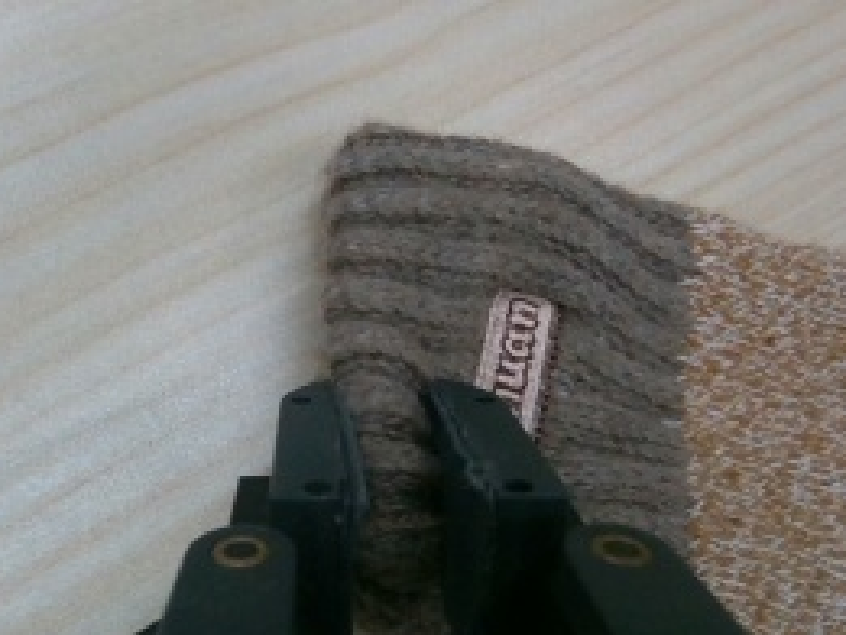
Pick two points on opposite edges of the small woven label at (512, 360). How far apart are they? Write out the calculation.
Actual size ≈ 1.0 cm
Edge pixels: (483, 354), (546, 367)
Size in the image = √((546 - 483)² + (367 - 354)²) = 64 px
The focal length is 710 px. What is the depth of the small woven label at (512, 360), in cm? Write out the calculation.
Depth = focal length × actual size / size in the image = 710 × 1.0 / 64 = 11.1 cm
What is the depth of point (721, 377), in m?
0.14
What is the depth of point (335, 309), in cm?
10.9
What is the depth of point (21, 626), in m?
0.10
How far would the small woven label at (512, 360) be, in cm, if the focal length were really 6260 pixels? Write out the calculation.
Depth = focal length × actual size / size in the image = 6260 × 1.0 / 64 = 97.8 cm
